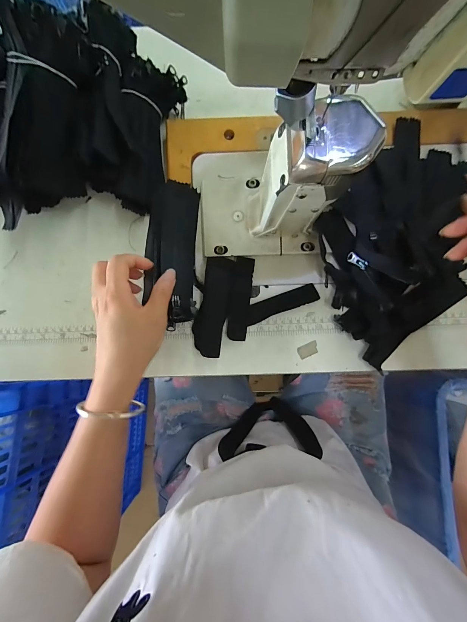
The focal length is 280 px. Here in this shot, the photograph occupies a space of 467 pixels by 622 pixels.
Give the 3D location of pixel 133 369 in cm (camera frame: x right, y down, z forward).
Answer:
(-9.7, 5.7, 27.1)

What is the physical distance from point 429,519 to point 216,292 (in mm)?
684

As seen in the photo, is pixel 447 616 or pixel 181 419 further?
pixel 181 419

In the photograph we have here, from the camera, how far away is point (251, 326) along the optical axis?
0.365m

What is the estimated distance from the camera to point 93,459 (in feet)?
0.895

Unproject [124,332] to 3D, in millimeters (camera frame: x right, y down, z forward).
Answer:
(-106, 22, 271)

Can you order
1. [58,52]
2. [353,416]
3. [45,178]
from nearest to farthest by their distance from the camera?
1. [58,52]
2. [45,178]
3. [353,416]

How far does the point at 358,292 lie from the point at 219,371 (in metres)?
0.202

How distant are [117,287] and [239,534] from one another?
0.774 feet

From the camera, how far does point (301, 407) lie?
54.1cm

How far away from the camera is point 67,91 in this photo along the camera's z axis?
31.9cm

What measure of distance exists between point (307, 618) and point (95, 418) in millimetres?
219

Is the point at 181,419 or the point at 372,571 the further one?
the point at 181,419

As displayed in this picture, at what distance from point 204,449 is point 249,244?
32.6cm

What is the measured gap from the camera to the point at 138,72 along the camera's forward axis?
360mm

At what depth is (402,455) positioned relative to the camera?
625mm

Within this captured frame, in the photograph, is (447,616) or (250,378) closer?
(447,616)

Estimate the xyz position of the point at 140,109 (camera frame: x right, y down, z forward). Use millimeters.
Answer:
(-122, -265, 369)

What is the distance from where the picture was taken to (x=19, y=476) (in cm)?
46.8

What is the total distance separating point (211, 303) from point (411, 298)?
0.249 metres

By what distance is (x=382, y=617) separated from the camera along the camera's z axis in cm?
16.7

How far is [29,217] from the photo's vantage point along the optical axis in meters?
0.394

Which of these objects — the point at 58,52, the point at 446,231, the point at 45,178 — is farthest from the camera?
the point at 45,178
